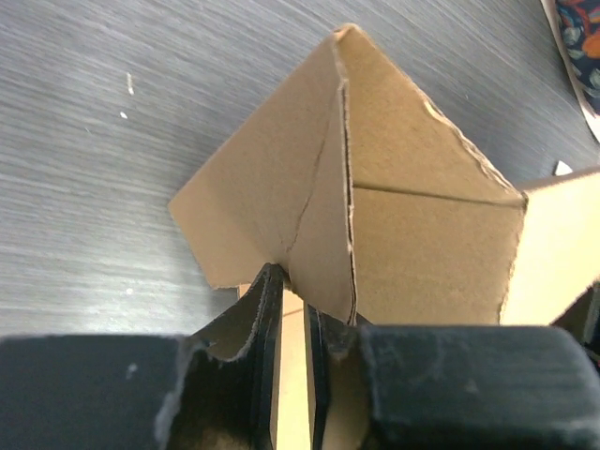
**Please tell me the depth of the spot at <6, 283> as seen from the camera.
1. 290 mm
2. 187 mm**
2. 187 mm

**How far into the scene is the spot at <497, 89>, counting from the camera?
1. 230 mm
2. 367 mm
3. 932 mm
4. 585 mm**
2. 367 mm

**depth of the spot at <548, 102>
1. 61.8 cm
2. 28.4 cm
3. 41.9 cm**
3. 41.9 cm

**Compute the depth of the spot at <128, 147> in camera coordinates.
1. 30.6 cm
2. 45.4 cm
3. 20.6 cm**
3. 20.6 cm

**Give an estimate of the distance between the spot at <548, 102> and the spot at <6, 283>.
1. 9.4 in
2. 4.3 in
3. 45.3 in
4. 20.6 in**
4. 20.6 in

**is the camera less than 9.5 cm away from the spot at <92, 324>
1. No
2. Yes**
1. No

